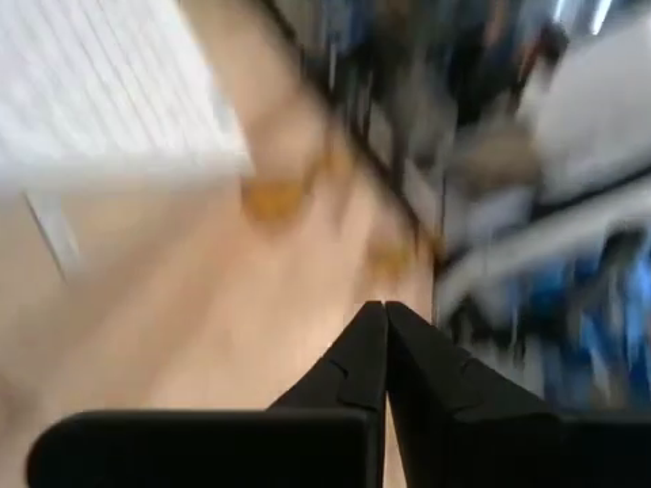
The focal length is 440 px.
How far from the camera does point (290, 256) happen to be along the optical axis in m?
0.44

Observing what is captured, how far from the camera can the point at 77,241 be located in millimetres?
267

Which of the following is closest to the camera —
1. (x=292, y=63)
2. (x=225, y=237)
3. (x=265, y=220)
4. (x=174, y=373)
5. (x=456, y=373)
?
(x=456, y=373)

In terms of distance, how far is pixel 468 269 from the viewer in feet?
2.44

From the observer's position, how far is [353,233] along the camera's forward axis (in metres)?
0.58

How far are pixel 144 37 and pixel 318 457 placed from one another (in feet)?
0.59

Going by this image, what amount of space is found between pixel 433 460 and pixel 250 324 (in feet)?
1.00

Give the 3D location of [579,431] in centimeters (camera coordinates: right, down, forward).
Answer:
(2.0, 1.5, 3.4)

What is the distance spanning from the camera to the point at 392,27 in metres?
0.65

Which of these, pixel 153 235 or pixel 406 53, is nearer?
pixel 153 235

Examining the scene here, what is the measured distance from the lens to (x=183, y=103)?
0.17 m

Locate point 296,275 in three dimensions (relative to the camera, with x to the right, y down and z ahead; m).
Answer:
(-0.028, 0.032, 0.436)

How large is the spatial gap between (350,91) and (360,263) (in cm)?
30.4

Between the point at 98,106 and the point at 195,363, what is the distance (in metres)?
0.20

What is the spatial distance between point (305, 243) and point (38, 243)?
0.27 meters

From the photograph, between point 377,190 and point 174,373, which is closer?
point 174,373

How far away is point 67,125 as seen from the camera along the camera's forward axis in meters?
0.13

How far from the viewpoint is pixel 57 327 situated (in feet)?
0.79

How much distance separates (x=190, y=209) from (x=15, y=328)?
0.514ft

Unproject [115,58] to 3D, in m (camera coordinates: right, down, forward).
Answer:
(-0.072, -0.064, 0.154)

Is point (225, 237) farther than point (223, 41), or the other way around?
point (223, 41)

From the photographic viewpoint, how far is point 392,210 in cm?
74.9

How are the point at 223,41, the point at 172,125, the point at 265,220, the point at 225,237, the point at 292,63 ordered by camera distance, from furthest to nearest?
the point at 292,63
the point at 223,41
the point at 265,220
the point at 225,237
the point at 172,125
